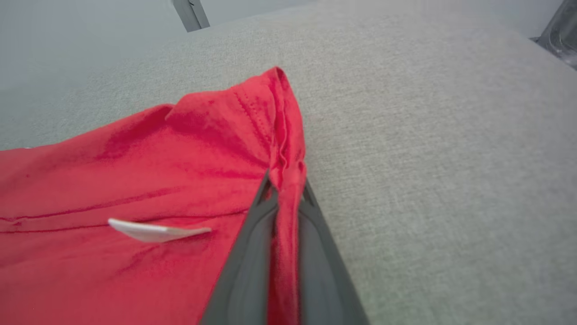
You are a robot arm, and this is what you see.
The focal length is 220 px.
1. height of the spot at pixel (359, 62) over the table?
About 0.0 cm.
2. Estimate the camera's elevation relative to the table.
About 11.2 cm.
